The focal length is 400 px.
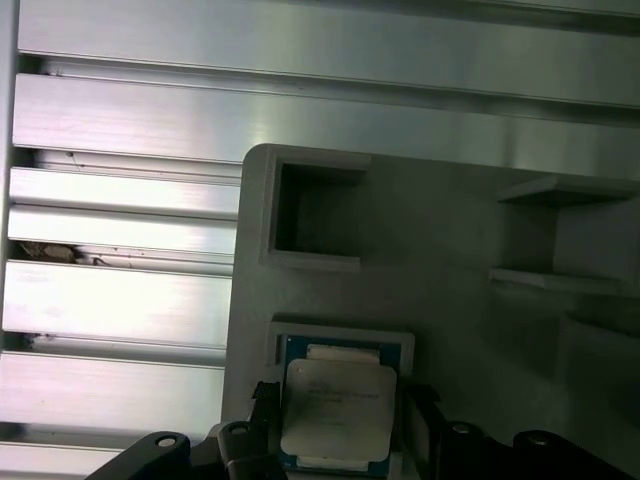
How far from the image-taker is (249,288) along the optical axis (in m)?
0.164

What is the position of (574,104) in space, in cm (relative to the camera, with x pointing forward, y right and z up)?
(17.2, 11.2, 6.2)

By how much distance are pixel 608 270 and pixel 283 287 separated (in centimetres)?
11.9

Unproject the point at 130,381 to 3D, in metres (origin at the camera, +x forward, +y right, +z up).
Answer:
(0.171, -0.082, -0.059)

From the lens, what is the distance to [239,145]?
168 millimetres

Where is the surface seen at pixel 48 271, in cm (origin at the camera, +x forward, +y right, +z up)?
(16.9, -11.7, -1.1)

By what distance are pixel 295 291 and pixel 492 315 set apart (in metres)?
0.084

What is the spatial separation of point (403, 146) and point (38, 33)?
0.162 meters

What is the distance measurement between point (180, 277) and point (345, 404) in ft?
0.283

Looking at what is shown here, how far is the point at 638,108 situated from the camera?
172mm

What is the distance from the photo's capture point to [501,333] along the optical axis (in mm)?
167

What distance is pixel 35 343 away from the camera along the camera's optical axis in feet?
0.562

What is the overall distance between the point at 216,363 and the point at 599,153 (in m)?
0.191

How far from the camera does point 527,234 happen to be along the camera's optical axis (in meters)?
0.166

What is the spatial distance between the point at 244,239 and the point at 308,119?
5.8cm

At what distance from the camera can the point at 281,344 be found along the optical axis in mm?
155

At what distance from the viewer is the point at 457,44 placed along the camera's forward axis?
0.555 ft

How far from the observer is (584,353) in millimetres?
156
